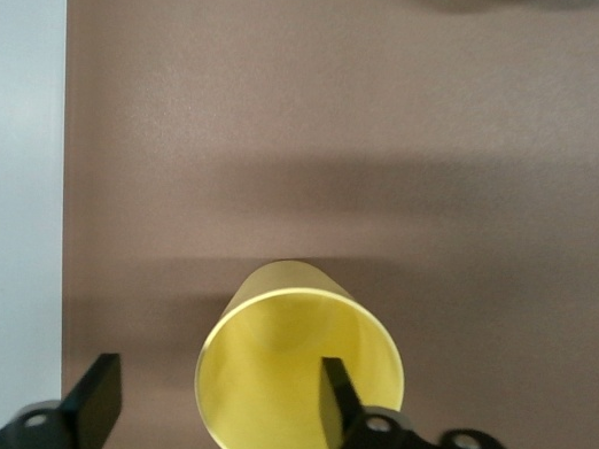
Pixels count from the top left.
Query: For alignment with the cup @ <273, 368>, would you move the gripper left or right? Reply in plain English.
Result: Pretty sure it's right.
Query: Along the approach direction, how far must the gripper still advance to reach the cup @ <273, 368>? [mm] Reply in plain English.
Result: The cup @ <273, 368> is 66 mm ahead.
